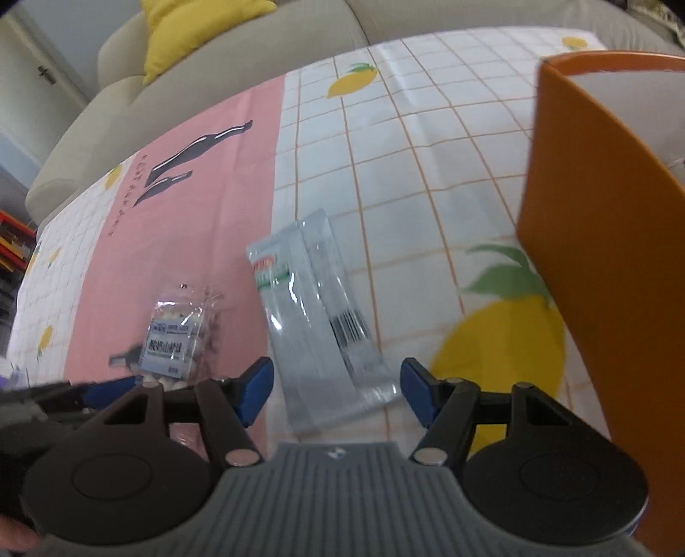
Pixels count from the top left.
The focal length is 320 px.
Relative to the camera, the spot at pixel 205,187 sits at a depth of 0.295 meters.
Relative to the camera, the spot at pixel 528,348 sits at a depth of 0.144 meters.
The camera sees the spot at pixel 137,401 at a depth of 0.073 meters.
Measured in 3D, the distance from the spot at pixel 547,507 to the spot at pixel 528,348 is 0.125 meters.
The distance between the lens and the spot at pixel 582,393 is 0.123 meters.
Ranking the spot at pixel 547,507 and the spot at pixel 389,353 by depth, the farther comes out as the spot at pixel 389,353.
